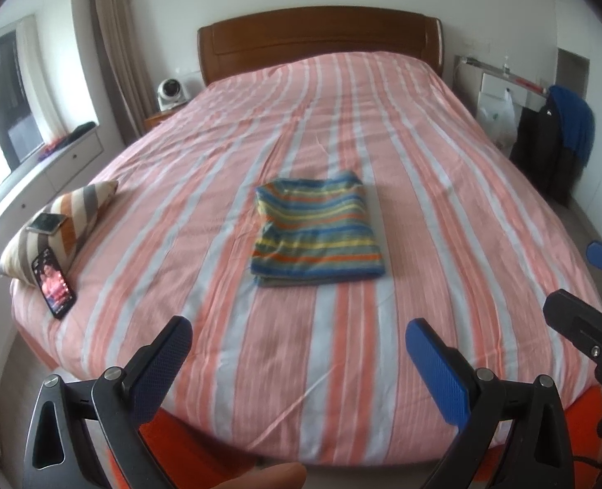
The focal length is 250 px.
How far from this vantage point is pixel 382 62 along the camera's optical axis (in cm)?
120.3

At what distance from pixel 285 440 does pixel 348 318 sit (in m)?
0.17

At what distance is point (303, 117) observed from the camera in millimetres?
861

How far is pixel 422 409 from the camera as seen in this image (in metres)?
0.22

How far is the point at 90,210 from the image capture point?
48.4cm

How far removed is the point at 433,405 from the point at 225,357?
0.859 feet

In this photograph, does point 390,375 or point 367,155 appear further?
point 367,155

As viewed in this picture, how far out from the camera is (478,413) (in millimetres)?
46

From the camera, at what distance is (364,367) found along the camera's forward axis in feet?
0.87

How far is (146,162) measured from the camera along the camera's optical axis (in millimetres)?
725

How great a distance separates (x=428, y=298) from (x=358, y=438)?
0.21 m

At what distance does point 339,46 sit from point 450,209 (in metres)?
1.59

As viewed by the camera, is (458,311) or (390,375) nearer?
(390,375)

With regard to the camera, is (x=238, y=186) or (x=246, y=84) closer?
(x=238, y=186)

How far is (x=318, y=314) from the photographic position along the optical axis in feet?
1.04

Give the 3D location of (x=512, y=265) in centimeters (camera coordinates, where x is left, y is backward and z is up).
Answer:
(-37.8, -33.5, -3.7)

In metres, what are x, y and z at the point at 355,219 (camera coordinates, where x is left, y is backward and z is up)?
(-0.085, -0.390, 0.038)
